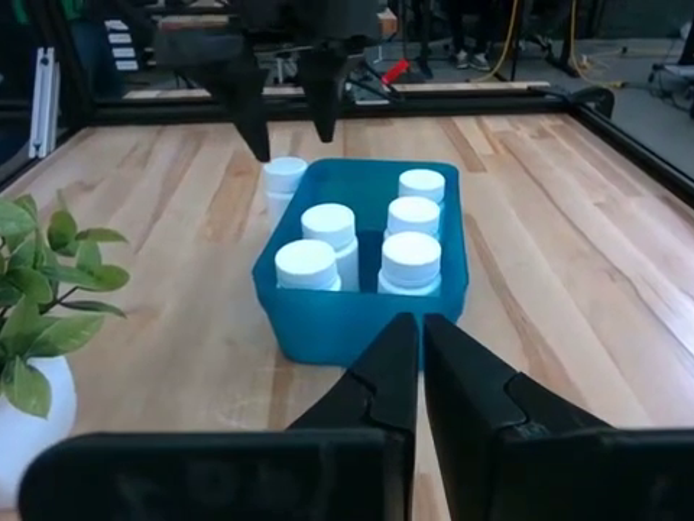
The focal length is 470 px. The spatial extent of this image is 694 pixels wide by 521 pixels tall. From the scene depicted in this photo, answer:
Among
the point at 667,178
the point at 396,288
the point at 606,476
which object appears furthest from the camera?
the point at 667,178

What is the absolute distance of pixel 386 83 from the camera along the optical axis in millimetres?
735

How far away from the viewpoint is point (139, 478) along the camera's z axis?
0.04 m

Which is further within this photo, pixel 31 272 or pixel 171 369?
pixel 171 369

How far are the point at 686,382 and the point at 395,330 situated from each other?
281 mm

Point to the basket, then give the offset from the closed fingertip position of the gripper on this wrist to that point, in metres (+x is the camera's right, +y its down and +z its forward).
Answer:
[366, 310], offset (-0.008, 0.010, 0.158)

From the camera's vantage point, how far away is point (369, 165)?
1.337 feet

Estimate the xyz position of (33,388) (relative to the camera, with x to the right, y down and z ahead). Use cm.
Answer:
(-11.9, 4.9, 18.8)

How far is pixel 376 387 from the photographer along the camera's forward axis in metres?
0.07

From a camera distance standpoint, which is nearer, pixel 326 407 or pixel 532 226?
pixel 326 407

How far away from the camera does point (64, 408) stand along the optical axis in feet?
0.86

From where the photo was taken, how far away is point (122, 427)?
277 mm

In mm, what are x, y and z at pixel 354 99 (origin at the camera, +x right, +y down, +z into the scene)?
(14, -245, 710)

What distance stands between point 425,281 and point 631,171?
405 mm

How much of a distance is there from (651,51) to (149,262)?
553.5 centimetres

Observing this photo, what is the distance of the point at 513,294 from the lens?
0.36 m

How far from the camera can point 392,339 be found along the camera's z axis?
0.09 m

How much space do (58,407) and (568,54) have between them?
15.903 feet
